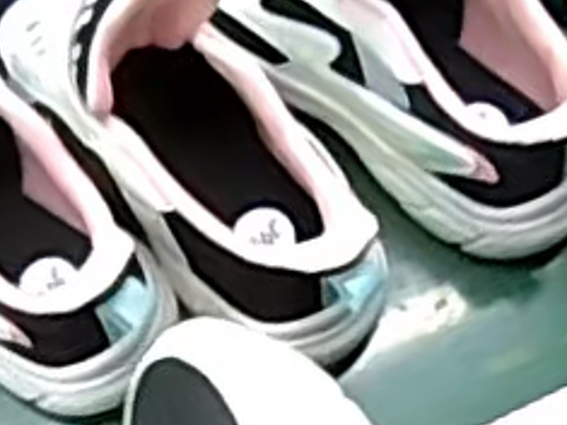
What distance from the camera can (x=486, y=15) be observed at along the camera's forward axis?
0.62m

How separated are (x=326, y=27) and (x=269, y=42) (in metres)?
0.04

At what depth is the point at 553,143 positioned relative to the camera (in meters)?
0.57

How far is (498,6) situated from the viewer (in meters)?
0.61

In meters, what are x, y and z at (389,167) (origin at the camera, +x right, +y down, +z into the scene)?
(0.048, -0.020, 0.636)

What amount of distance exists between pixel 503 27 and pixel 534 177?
7.0cm

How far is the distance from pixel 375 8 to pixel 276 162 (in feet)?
0.27

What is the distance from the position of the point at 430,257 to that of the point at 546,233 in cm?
6.7

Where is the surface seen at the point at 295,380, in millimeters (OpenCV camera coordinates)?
(4, 61, 513)

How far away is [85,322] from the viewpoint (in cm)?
55.8

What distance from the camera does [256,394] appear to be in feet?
1.65

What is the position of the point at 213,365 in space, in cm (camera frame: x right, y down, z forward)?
(-2.6, 5.6, 51.0)

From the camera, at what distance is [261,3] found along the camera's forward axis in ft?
2.06

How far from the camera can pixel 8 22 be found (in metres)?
0.62

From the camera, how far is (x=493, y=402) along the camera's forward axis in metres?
0.65

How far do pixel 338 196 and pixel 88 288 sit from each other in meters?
0.11

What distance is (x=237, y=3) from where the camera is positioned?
634 mm
